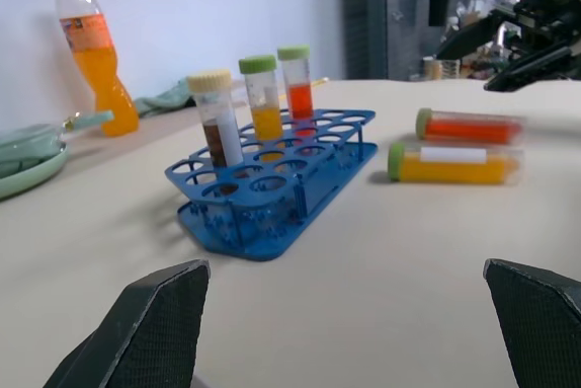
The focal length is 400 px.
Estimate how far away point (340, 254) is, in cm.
28.4
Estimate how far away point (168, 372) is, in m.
0.075
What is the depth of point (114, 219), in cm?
37.8
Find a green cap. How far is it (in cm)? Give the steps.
Pixel: (261, 64)
Endpoints: (239, 66), (275, 62)
Size in pixels = √((275 − 239)² + (66 − 62)²) = 36 px
Actual size ≈ 3.3 cm
Distance = focal length × actual size ÷ size in pixels = 400 × 3.3 ÷ 36 = 36.7 cm
